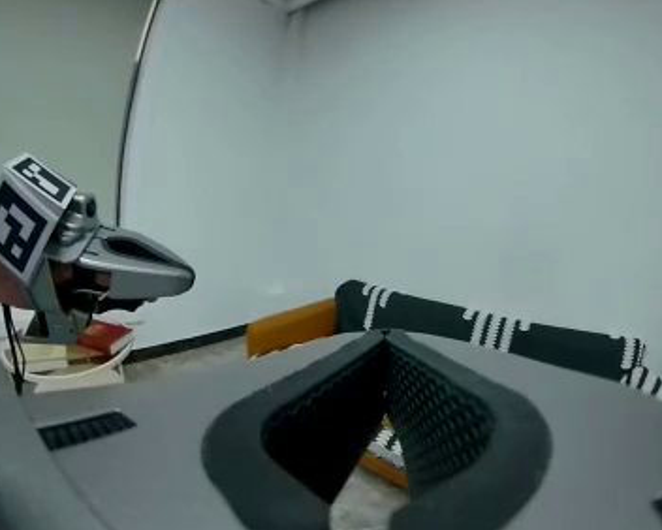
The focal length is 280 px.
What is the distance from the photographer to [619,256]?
2.550 ft

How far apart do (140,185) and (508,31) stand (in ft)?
7.209

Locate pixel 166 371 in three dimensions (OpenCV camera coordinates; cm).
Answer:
(-100.9, 68.2, 170.5)

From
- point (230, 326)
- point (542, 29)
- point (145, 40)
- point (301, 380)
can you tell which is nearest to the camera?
point (301, 380)

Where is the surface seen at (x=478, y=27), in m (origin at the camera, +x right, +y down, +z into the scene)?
(0.711, -1.156, 0.952)

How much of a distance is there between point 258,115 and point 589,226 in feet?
7.207

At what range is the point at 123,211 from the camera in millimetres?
1523

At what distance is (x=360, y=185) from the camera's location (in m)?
1.606

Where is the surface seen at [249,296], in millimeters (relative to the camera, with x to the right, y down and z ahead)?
(-630, 249, 2254)

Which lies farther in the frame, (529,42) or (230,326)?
(230,326)

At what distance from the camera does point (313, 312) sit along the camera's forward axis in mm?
1550

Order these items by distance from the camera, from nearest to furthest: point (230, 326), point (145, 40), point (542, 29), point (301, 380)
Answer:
point (301, 380) < point (542, 29) < point (145, 40) < point (230, 326)

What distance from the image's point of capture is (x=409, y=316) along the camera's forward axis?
141.9cm

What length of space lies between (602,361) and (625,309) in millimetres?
227

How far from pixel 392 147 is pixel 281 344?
1.167m

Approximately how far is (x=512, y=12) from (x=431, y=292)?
148.5cm

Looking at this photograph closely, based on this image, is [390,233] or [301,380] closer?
[301,380]

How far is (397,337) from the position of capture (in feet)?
0.354

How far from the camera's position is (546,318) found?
1.028 m

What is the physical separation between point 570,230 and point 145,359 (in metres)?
2.417

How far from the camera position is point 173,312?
186.8 centimetres

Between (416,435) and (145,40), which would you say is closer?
(416,435)

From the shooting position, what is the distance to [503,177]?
3.460 ft
